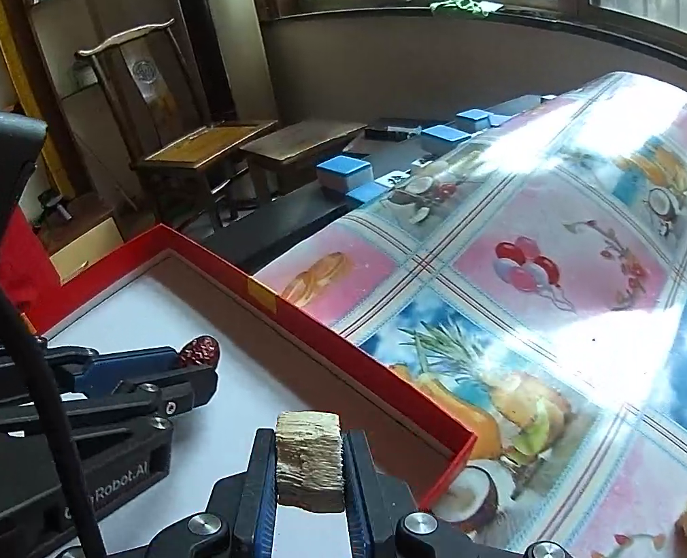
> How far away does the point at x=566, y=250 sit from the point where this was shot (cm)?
Roughly 25.6 centimetres
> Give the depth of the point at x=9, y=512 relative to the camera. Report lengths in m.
Roughly 0.053 metres
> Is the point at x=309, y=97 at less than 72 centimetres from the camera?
No
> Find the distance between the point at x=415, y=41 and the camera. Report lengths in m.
Roughly 1.292 metres
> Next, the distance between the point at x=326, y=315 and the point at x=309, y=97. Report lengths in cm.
Roughly 173.3 centimetres
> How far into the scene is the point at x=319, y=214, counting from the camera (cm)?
Roughly 33.4 centimetres
